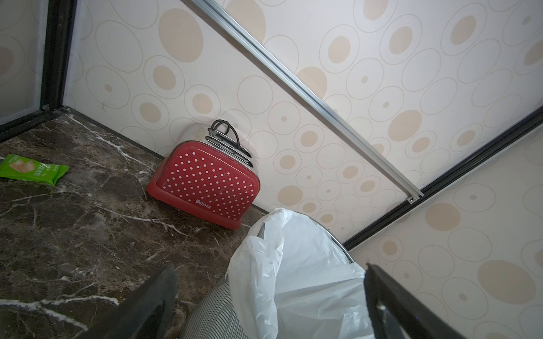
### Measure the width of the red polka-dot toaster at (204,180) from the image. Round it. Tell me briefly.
The width of the red polka-dot toaster at (204,180) is 24 cm.

